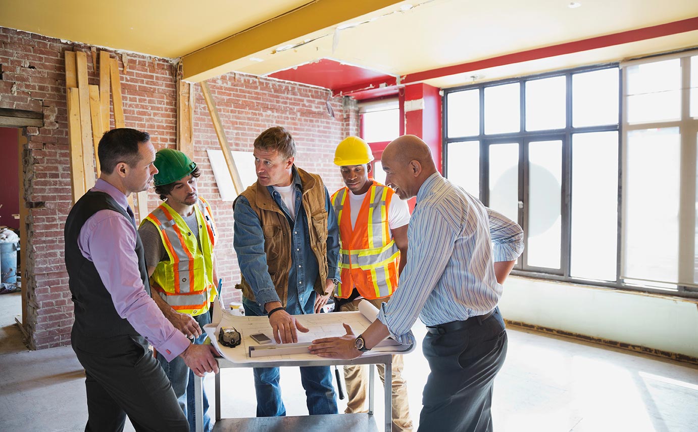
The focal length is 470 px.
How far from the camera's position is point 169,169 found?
2490 millimetres

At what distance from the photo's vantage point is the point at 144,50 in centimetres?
526

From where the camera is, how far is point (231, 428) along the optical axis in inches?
88.5

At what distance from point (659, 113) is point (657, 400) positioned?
2.96 m

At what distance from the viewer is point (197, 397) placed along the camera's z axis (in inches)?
71.6

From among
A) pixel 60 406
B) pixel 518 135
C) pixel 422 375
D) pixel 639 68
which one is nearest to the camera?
pixel 60 406

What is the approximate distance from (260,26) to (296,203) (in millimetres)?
2815

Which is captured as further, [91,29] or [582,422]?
[91,29]

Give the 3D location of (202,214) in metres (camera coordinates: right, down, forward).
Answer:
(-0.86, -0.01, 2.76)

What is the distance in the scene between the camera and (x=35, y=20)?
4.32 meters

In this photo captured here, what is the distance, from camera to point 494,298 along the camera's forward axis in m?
1.80

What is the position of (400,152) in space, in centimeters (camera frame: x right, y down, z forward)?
(21, -26, 189)

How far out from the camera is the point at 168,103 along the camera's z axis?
5.65 meters

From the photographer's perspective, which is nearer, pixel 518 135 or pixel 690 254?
pixel 690 254

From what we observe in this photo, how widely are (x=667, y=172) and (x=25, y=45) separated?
6682mm

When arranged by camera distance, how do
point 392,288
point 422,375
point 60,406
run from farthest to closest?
point 422,375 → point 60,406 → point 392,288

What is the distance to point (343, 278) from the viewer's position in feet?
9.98

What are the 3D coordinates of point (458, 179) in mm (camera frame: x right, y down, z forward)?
(1587, -529, 6820)

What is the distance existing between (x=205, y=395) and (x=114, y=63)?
3970 mm

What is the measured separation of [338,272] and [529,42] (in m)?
3.80

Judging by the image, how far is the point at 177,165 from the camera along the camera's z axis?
251cm

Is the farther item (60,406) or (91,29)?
(91,29)

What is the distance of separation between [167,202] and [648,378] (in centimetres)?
432
